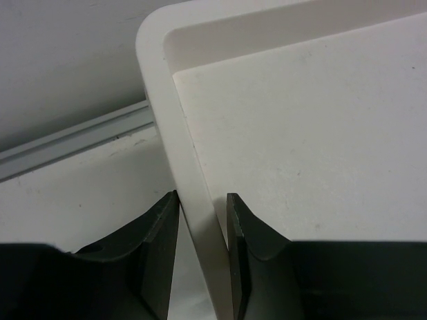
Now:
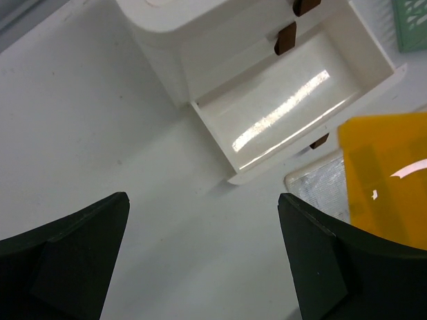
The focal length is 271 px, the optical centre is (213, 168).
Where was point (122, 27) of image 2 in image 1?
[167, 175]
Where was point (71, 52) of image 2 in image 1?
[107, 188]
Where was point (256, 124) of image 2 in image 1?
hidden
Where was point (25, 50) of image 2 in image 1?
[59, 174]
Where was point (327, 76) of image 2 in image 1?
hidden
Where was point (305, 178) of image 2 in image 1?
out of view
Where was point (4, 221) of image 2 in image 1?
out of view
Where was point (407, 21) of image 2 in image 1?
out of view
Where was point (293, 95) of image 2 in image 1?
hidden
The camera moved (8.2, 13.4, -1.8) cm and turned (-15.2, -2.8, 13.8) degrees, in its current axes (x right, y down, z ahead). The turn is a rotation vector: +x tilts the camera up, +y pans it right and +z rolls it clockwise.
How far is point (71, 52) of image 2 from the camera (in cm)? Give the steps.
Match in image 1: (107, 188)
Lens distortion: small
Without the rotation = (107, 188) rotated by (15.2, 2.8, -13.8) degrees = (121, 140)
Shift in y = 140 − 52 = 88 px
Pixels from centre = 140 − 168 = -28 px
Depth = (focal length × move down − pixels from centre × move ahead) ÷ shift = (271 × 13.4 − (-28) × (-1.8)) ÷ 88 = (3631.4 − 50.4) ÷ 88 = 3581 ÷ 88 = 40.7 cm
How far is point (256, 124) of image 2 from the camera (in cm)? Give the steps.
Match in image 1: hidden, so can't triangulate
Depth by eye ≈ 40.4 cm
